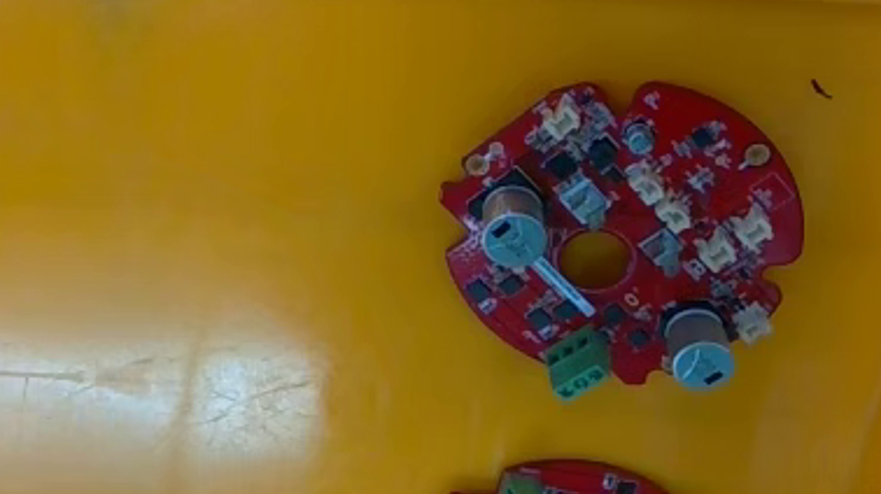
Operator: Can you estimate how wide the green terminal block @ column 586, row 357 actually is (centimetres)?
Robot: 1.9 centimetres
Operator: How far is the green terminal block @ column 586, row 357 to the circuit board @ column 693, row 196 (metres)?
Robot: 0.054 metres
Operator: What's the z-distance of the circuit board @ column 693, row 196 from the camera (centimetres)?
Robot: 23.2 centimetres
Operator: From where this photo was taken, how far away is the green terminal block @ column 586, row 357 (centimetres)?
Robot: 25.1 centimetres
